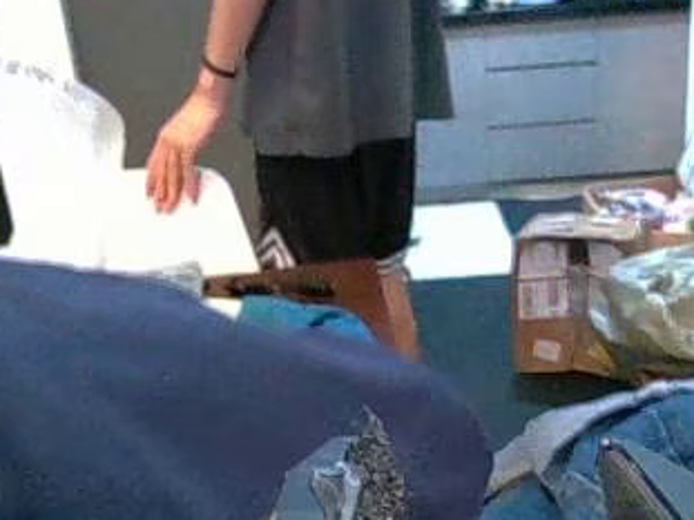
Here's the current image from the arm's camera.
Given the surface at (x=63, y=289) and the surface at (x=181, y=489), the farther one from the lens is the surface at (x=63, y=289).
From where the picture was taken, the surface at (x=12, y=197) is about 79.1 cm away.
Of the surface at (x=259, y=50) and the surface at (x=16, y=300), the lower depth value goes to the surface at (x=16, y=300).
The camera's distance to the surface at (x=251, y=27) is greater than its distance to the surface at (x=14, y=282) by 83.5 cm.
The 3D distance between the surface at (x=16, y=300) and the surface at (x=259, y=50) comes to 90.7 cm.
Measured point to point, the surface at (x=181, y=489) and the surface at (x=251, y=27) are 95.4 cm apart.
